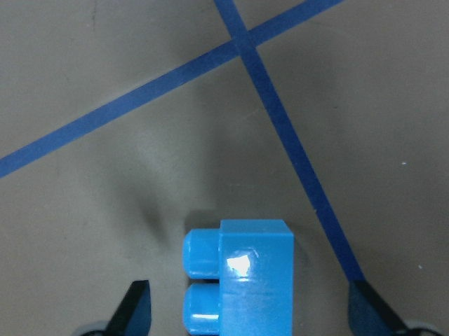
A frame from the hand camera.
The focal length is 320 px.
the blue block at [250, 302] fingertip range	10 mm.
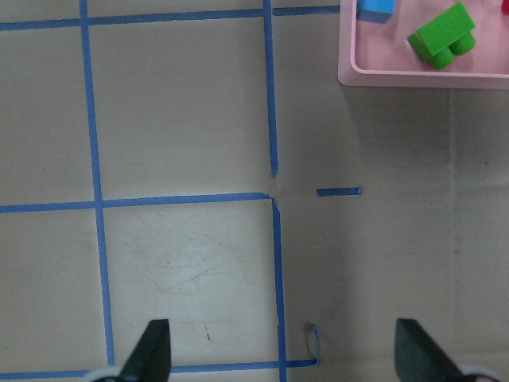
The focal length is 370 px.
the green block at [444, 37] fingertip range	435 mm.
